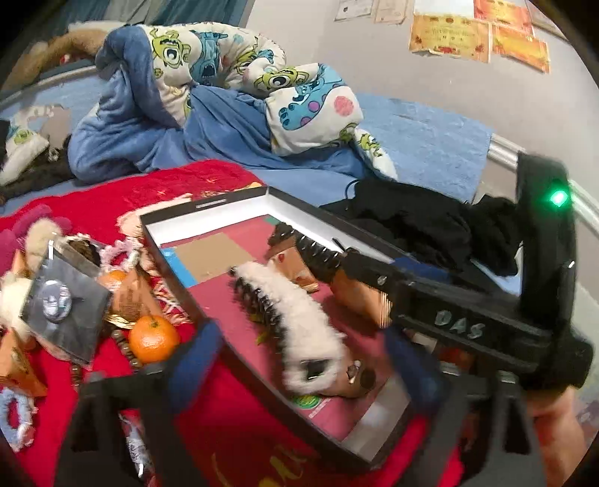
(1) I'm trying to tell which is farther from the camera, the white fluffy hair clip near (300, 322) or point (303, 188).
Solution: Point (303, 188) is more distant.
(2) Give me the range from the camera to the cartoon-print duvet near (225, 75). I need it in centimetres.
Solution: Its depth is about 74.2 cm.
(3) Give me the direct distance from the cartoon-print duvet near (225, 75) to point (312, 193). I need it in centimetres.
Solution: 77.4 cm
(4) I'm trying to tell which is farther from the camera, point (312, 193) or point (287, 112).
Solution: The farther one is point (287, 112).
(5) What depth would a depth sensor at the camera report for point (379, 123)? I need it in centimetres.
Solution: I'd estimate 82.8 cm.
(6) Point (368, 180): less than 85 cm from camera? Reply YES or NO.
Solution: YES.
